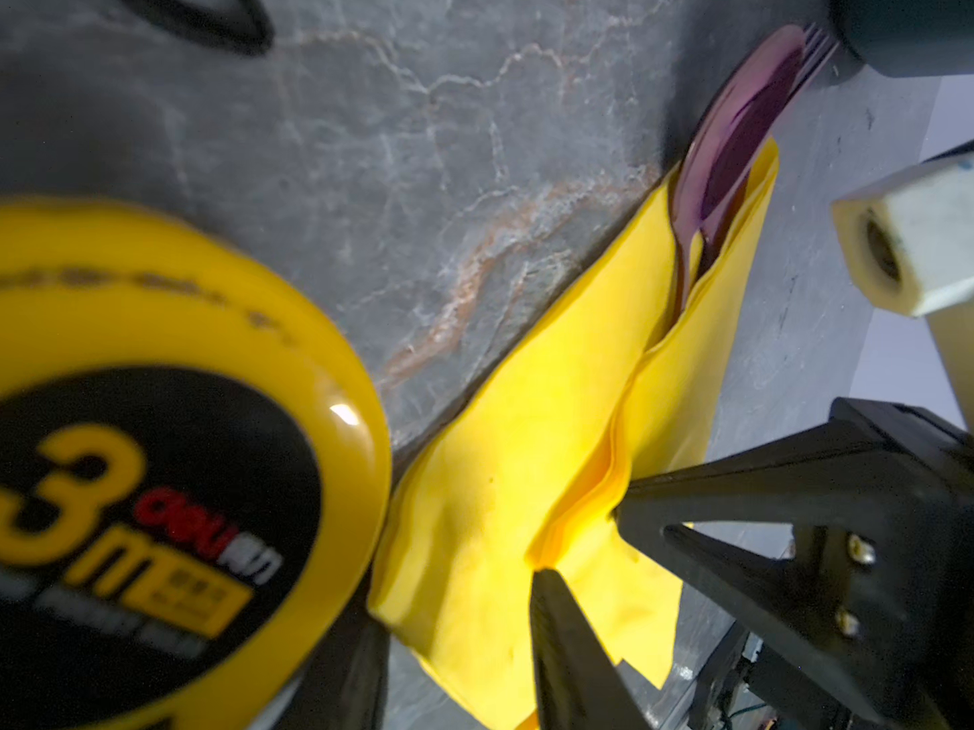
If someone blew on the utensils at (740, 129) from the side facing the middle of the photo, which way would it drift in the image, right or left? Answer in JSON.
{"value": "right"}
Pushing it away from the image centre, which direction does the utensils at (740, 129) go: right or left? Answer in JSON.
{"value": "right"}
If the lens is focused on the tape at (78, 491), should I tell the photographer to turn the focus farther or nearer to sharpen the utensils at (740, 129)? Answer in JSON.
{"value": "farther"}
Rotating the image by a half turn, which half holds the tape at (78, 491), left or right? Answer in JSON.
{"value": "right"}
